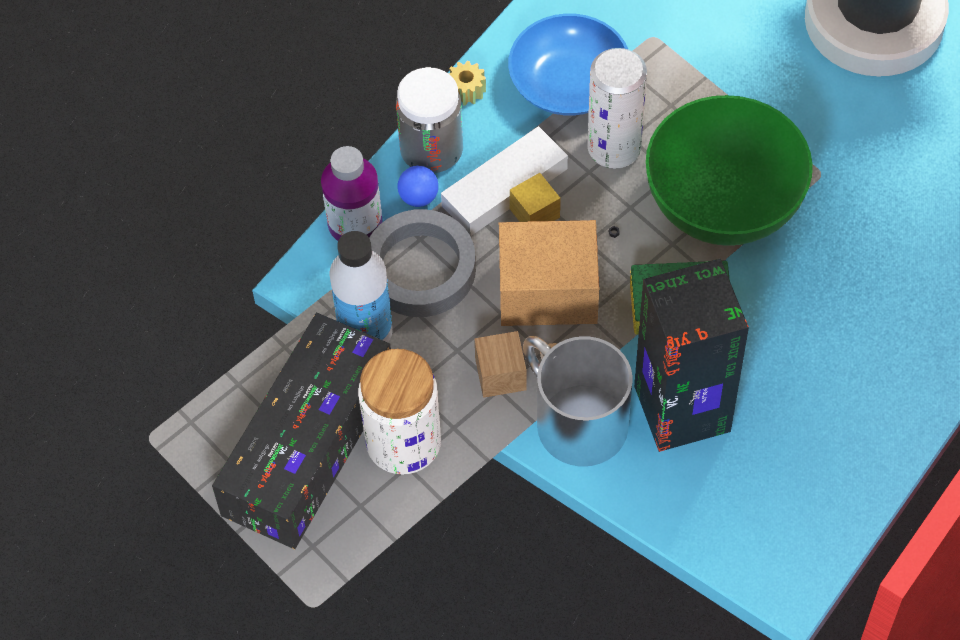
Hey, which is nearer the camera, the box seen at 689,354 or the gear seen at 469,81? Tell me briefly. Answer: The box, it seems.
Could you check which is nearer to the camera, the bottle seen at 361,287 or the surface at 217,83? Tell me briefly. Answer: The bottle seen at 361,287.
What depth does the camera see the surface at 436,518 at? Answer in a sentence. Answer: That's 9.1 feet.
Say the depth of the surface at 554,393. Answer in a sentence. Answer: It's 6.7 feet away.
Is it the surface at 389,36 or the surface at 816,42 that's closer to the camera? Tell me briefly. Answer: The surface at 816,42, by the look of it.
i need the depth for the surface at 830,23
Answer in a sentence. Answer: I'd estimate 7.3 feet.
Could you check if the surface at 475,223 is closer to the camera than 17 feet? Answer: Yes.
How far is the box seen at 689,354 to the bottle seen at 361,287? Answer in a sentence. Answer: I get 1.0 feet.
